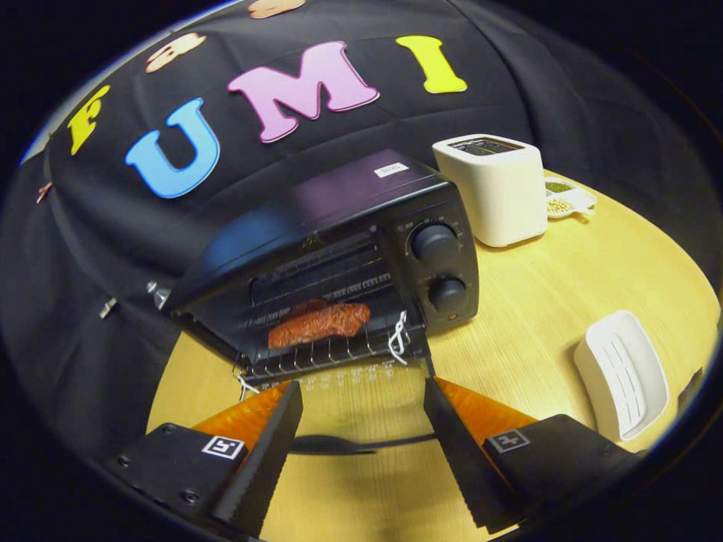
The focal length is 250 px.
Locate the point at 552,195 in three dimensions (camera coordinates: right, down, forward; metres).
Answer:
(0.361, -0.171, 0.355)

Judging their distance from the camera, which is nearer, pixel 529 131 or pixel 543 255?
pixel 543 255

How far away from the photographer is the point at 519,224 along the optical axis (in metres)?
0.31

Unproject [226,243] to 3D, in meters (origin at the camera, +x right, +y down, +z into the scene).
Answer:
(-0.162, -0.039, 0.272)

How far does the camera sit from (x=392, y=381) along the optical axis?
0.25m

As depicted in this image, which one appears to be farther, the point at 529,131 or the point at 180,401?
the point at 529,131

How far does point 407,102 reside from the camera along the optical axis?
0.54m

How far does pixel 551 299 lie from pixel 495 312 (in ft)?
0.26

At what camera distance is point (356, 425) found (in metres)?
0.22

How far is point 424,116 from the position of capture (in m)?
0.57

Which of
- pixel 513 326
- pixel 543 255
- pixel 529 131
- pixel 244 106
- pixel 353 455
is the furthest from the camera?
pixel 529 131

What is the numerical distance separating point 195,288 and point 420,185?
0.756ft

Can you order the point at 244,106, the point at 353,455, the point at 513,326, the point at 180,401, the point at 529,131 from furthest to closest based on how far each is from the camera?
the point at 529,131, the point at 244,106, the point at 180,401, the point at 513,326, the point at 353,455

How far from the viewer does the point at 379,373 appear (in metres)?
0.27

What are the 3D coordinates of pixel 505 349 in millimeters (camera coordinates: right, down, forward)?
(156, 95, 228)

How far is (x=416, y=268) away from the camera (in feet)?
0.67

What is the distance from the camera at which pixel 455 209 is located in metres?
0.17

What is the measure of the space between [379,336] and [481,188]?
248 millimetres

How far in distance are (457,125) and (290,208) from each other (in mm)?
650

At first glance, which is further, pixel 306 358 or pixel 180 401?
pixel 180 401

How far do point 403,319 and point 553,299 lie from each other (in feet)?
0.64

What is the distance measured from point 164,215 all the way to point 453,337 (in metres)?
0.86

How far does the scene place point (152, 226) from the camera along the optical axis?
23.79 inches
